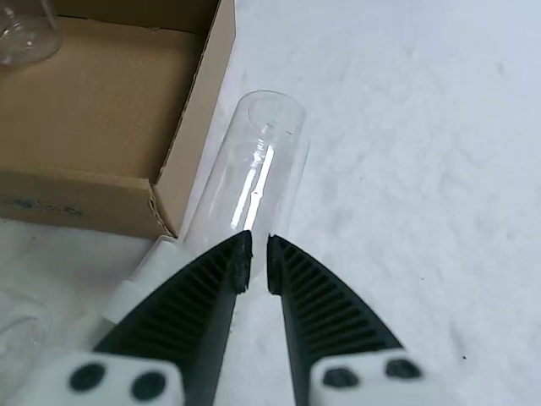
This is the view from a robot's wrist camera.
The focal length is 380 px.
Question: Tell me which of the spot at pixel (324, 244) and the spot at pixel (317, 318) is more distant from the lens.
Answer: The spot at pixel (324, 244), I'd say.

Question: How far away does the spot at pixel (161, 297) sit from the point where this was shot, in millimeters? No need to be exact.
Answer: Approximately 99 millimeters.

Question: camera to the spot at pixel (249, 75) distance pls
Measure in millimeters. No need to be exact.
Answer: Roughly 234 millimeters.

